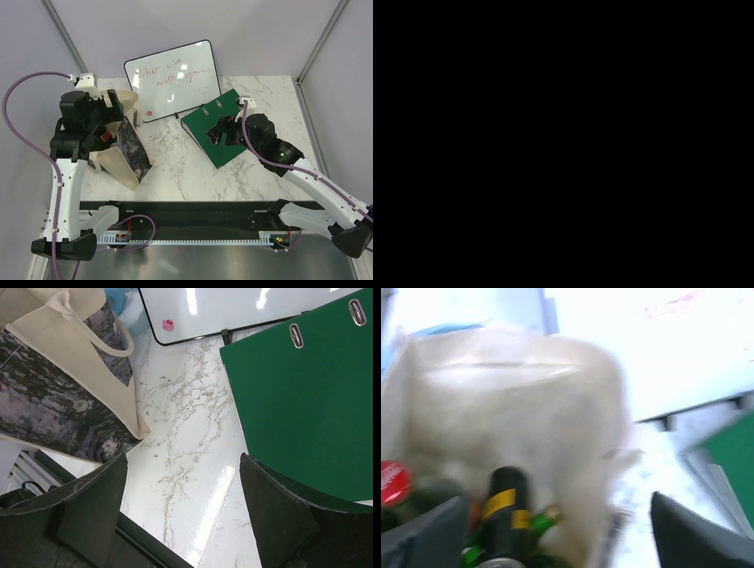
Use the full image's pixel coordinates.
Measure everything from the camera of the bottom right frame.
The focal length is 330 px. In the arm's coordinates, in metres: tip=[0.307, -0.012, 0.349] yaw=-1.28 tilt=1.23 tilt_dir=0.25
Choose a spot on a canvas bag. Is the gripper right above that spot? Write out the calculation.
Canvas bag: pixel (515, 385)
Where the gripper would land: (536, 551)
Error right in the image ~ -0.028 m
Error up in the image ~ 0.133 m
Image right, in the arm's axes = (cos(yaw), sin(yaw)) = (cos(-1.28), sin(-1.28)) = (0.287, -0.958)
Image up, in the arm's axes = (-sin(yaw), cos(yaw)) = (0.958, 0.287)
Move = error right * image right + error up * image up = -0.028 * (0.287, -0.958) + 0.133 * (0.958, 0.287) = (0.119, 0.065) m
Goal = tip + move = (0.307, -0.012) + (0.119, 0.065) = (0.426, 0.053) m
Length of the move = sqrt(0.119**2 + 0.065**2) = 0.136 m
Lined up (within 0.02 m)? 0.136 >= 0.02, so no
